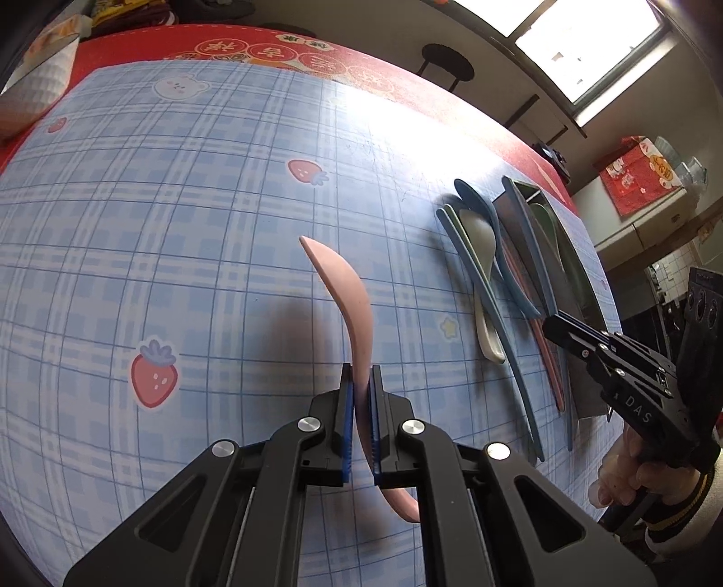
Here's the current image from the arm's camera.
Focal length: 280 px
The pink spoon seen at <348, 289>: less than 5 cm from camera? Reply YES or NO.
NO
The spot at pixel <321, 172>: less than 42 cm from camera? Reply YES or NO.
YES
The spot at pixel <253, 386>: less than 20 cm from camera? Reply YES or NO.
YES
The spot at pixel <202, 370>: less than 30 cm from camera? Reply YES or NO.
YES
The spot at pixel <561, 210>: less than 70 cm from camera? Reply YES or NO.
YES
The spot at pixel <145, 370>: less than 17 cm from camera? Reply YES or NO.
YES
